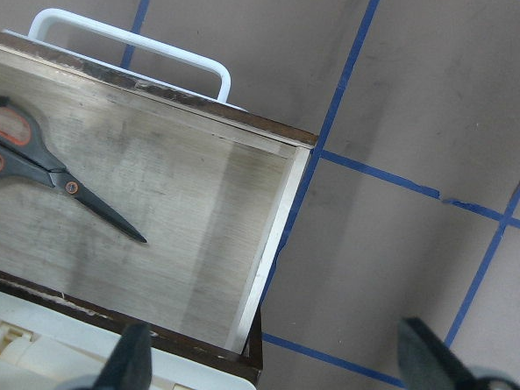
To point the jaws dead-on at the scissors at column 10, row 148, how much should they move horizontally and vertically in the tool frame?
Answer: left: 21.8 centimetres / up: 6.7 centimetres
How far is the white handle at column 49, row 17 from my fingertips?
Answer: 30.4 centimetres
What's the forward offset of the scissors at column 10, row 148 from the fingertips along the tool axis?
Answer: 20.7 centimetres
In image space from the wrist cam, does the gripper go up or down toward the blade at column 65, row 180?
Answer: up
How far forward must the end effector still travel before its fingertips come level with the blade at column 65, row 180?
Answer: 20.8 centimetres
need to line the fingers up with the blade at column 65, row 180, which way, left or right?
Answer: left
